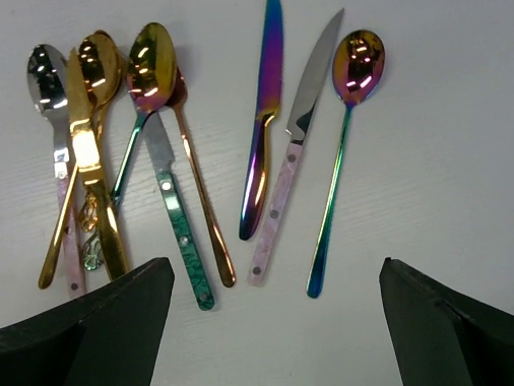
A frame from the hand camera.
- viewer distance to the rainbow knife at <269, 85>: 0.322 m
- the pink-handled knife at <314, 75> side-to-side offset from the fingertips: right 0.031 m
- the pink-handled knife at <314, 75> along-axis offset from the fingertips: 0.212 m
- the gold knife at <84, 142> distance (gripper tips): 0.243 m
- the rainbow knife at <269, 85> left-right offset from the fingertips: left 0.005 m
